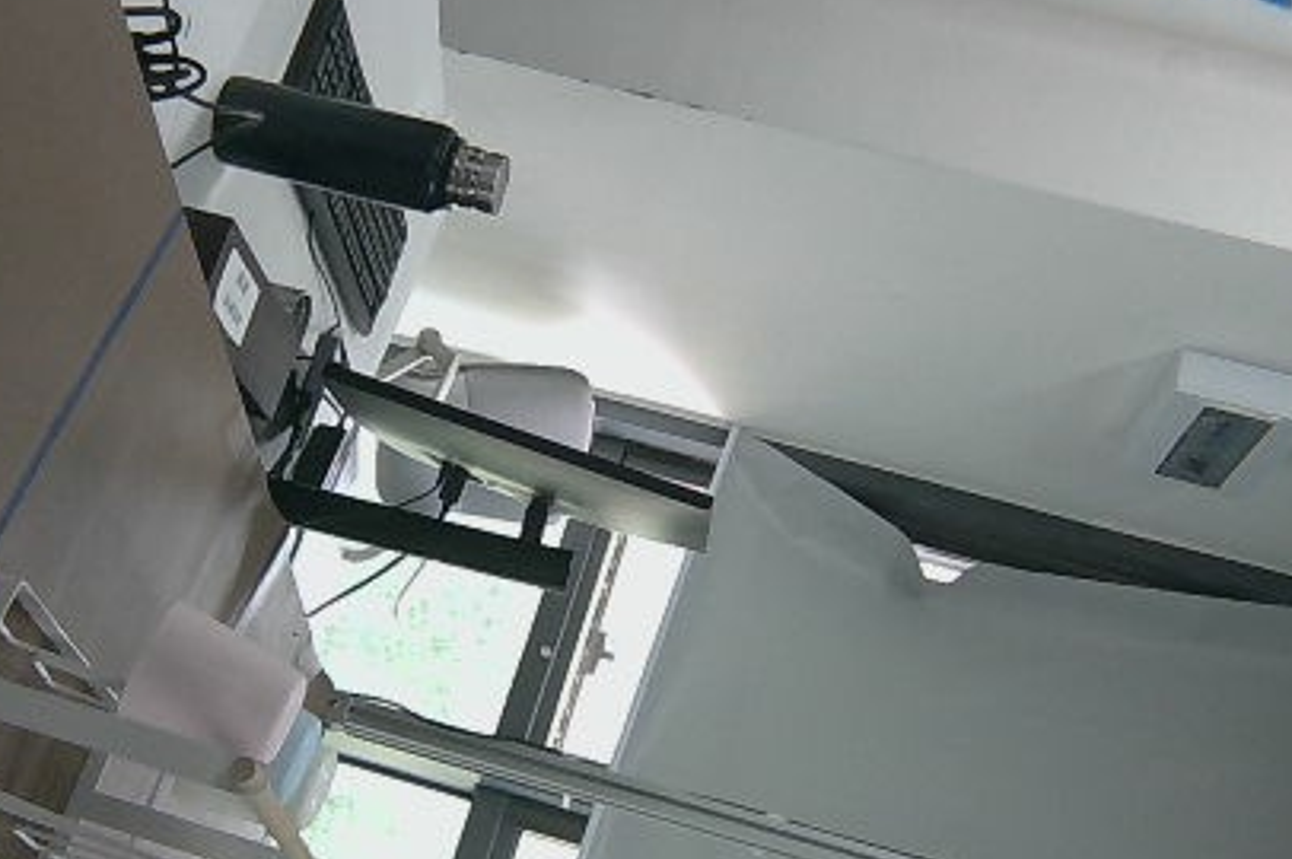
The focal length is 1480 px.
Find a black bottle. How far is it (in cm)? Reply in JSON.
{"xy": [342, 144], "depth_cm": 112.7}
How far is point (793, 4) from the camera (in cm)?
249.7
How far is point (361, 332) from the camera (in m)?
1.65
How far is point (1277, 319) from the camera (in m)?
2.45
